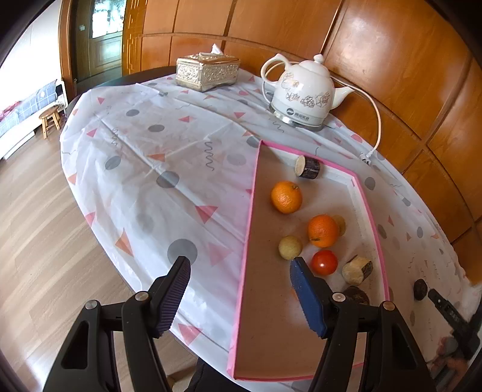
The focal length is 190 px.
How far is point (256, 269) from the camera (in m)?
0.179
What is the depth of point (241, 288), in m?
0.139
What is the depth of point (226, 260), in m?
0.181
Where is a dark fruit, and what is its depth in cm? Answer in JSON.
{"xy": [355, 294], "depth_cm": 15.6}
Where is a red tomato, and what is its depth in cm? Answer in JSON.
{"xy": [324, 262], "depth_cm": 17.6}
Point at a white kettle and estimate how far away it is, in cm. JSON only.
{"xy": [304, 93], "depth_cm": 33.3}
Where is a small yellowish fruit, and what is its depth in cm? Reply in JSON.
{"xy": [290, 247], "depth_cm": 17.9}
